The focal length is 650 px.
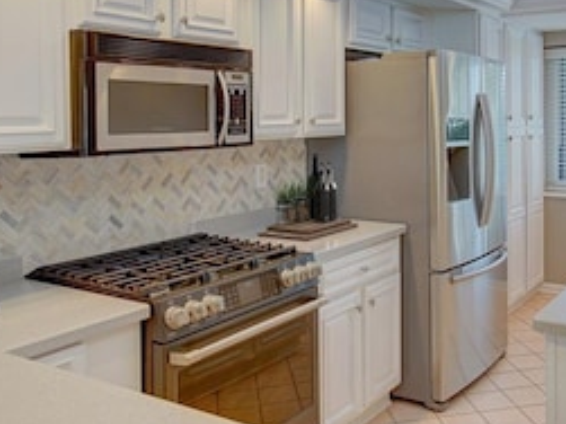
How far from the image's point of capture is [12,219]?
8.09 ft

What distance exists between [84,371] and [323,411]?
1199mm

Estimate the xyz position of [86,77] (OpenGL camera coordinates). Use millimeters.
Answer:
(-618, 447, -2223)

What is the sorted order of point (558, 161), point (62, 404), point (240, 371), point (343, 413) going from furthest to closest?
point (558, 161), point (343, 413), point (240, 371), point (62, 404)

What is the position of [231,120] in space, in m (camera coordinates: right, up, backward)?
(-0.19, 0.38, -2.67)

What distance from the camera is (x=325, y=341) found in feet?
9.41

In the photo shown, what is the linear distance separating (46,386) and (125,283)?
829mm

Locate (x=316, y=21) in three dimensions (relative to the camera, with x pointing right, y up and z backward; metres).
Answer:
(0.17, 0.94, -3.12)

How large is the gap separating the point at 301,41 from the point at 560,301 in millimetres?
1682

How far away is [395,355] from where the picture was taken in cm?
335

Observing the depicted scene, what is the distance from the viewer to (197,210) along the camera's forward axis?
3.08m

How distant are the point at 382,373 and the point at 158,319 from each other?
147 centimetres

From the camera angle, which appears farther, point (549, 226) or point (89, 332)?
point (549, 226)

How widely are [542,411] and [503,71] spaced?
1.97 m

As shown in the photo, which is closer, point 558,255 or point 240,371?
point 240,371

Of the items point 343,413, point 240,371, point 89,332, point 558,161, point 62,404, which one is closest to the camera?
point 62,404

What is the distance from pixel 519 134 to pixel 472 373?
1889 mm

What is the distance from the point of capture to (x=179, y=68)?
2.48 meters

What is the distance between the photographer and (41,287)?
238cm

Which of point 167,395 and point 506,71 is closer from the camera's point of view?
point 167,395

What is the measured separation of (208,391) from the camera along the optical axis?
229 centimetres

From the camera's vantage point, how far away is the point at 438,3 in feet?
12.0

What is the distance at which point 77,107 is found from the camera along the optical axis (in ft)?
7.39
